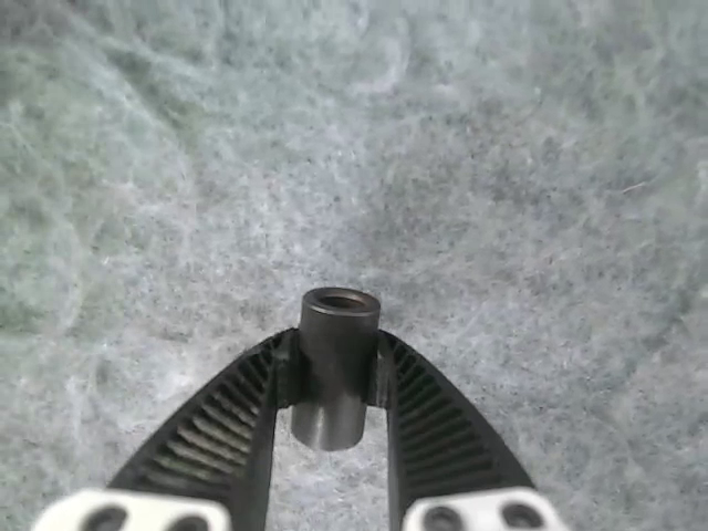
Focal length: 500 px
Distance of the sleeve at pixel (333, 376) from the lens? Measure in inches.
5 inches
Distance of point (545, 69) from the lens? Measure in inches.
5 inches
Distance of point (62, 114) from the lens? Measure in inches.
5 inches
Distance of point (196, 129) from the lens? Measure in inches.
5 inches
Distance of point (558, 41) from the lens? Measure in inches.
5 inches
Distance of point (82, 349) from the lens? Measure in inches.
6 inches
